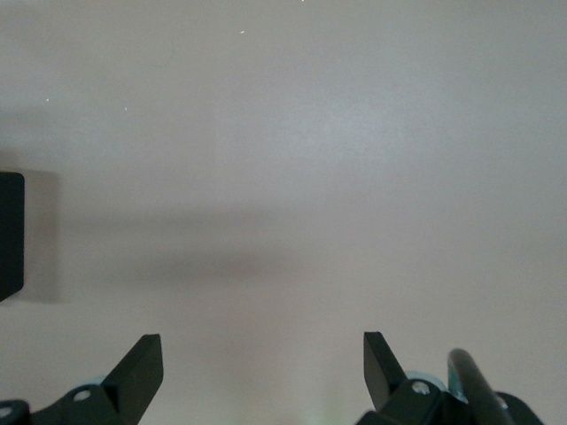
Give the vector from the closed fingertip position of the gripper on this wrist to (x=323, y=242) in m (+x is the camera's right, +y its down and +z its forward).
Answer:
(0.080, -0.008, 0.460)

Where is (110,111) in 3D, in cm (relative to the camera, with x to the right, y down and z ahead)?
(-30.6, -18.0, 59.4)

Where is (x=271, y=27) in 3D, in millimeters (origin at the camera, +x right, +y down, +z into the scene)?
(-24, -312, 572)

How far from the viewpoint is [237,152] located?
0.60 meters

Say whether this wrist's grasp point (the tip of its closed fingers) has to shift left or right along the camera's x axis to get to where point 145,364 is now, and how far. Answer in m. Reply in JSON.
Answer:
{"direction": "left", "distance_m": 0.043}

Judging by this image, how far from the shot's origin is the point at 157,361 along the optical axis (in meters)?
0.15

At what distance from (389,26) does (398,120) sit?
15.7cm

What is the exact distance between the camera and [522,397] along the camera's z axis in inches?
26.11

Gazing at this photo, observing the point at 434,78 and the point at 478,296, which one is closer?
the point at 434,78

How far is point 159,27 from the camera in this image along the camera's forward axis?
573 mm

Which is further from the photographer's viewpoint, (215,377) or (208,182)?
(215,377)

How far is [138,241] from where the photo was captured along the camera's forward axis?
62.7 centimetres

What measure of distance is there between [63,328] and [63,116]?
39.8cm

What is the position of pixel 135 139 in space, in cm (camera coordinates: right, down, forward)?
(-26.5, -13.1, 60.0)

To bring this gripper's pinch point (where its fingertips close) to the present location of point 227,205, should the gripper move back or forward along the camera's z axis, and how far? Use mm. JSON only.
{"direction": "forward", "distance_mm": 452}

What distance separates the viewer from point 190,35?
1.886 ft

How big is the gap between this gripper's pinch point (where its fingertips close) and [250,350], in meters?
0.53

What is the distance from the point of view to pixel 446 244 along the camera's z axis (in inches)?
24.48

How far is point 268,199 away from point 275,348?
0.938 ft

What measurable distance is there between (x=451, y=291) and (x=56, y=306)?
746 millimetres

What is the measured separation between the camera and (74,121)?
59.7cm

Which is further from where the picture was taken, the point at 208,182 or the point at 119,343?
the point at 119,343

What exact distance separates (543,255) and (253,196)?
540 mm

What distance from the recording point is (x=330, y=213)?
2.021ft

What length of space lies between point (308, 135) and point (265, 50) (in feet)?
0.52
